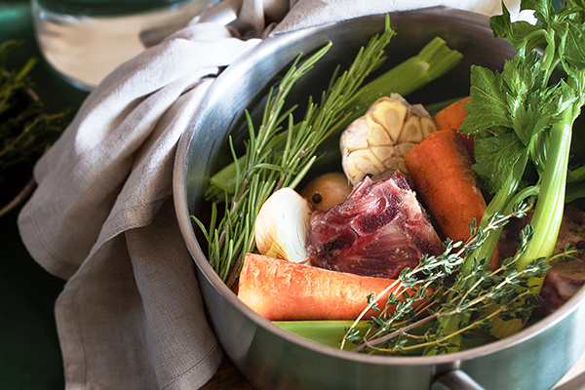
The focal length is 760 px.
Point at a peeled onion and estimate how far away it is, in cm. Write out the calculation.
Location: (284, 226)
Opposite edges: (281, 258), (287, 188)
Size in pixels = √((287 - 281)² + (258 - 188)²) = 70 px
Actual size ≈ 3.5 cm
Distance from the camera = focal length · actual size / size in pixels = 760 · 3.5 / 70 = 38.0 cm
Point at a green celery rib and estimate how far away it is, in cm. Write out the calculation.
Location: (368, 96)
Opposite edges: (206, 193), (455, 51)
Size in pixels = √((455 - 206)² + (193 - 51)²) = 287 px
Actual size ≈ 16.7 cm
Distance from the camera = focal length · actual size / size in pixels = 760 · 16.7 / 287 = 44.2 cm
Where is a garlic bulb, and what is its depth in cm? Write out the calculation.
Location: (383, 137)
Opposite edges: (343, 168), (422, 107)
Size in pixels = √((422 - 343)² + (168 - 107)²) = 100 px
Actual size ≈ 5.4 cm
Distance from the camera = focal length · actual size / size in pixels = 760 · 5.4 / 100 = 41.0 cm
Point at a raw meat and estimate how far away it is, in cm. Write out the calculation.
Location: (373, 230)
Opposite edges: (307, 246), (426, 217)
Size in pixels = √((426 - 307)² + (246 - 217)²) = 122 px
Actual size ≈ 6.0 cm
Distance from the camera = focal length · actual size / size in pixels = 760 · 6.0 / 122 = 37.4 cm
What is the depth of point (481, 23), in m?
0.424
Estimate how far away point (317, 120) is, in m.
0.422
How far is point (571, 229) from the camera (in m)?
0.373
